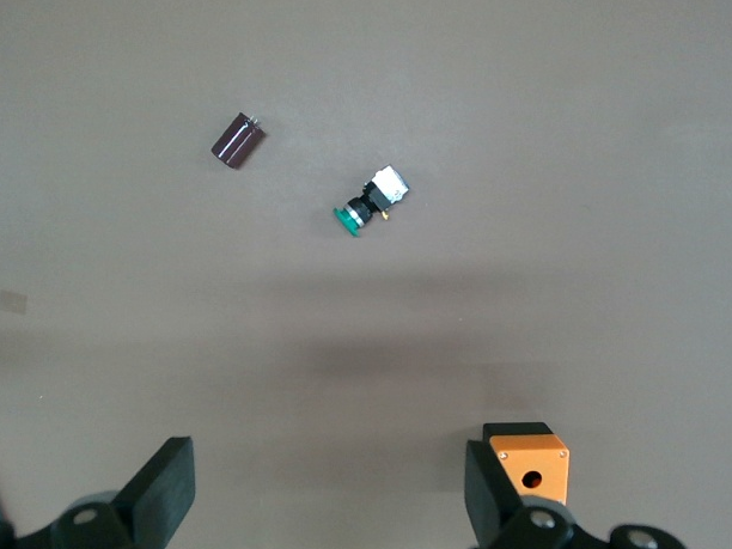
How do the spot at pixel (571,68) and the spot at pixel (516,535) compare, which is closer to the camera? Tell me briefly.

That's the spot at pixel (516,535).

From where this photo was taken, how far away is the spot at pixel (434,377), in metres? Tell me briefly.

Looks like 0.542 m.

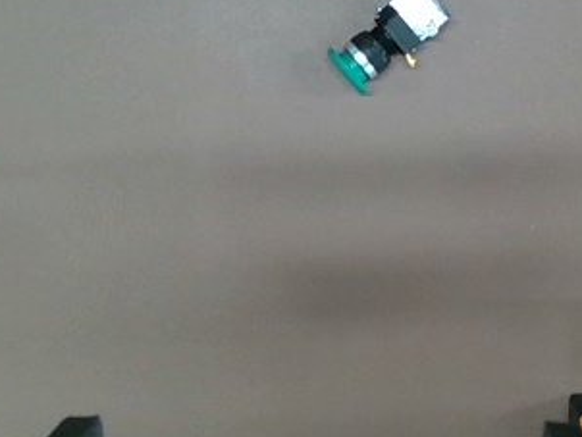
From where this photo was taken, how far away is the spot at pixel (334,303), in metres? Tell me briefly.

Looks like 0.547 m.

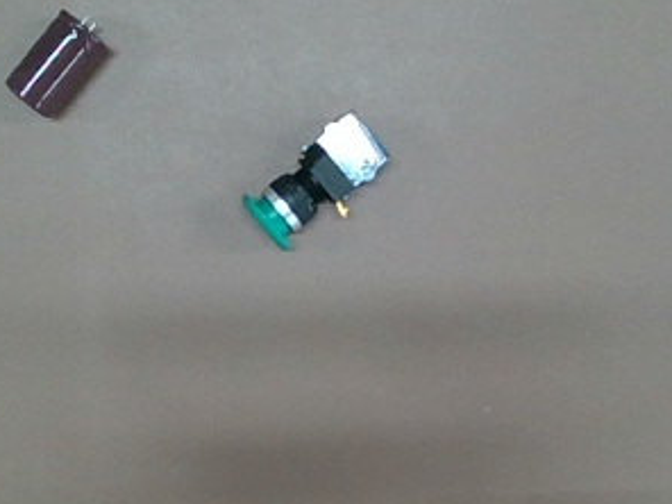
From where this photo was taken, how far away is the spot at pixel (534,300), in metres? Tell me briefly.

Looks like 0.516 m.

